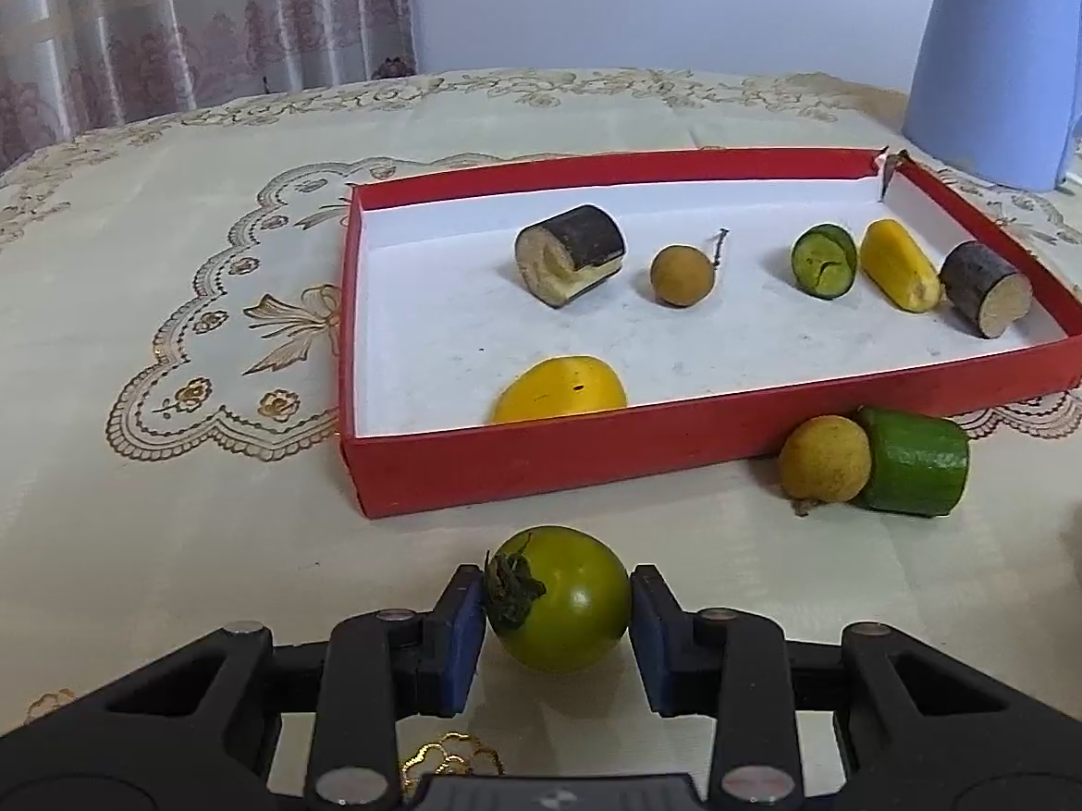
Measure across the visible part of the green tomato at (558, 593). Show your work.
True size ≈ 3.1 cm
Opposite edges: (558, 526), (558, 673)
Size in pixels = 673 − 526 = 147 px
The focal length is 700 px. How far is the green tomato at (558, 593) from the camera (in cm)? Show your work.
Depth = focal length × true size ÷ size in pixels = 700 × 3.1 ÷ 147 = 14.8 cm
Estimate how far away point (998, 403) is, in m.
0.247
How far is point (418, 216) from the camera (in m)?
0.336
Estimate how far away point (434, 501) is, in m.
0.210
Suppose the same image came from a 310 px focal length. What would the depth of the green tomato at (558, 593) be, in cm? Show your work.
Depth = focal length × true size ÷ size in pixels = 310 × 3.1 ÷ 147 = 6.5 cm
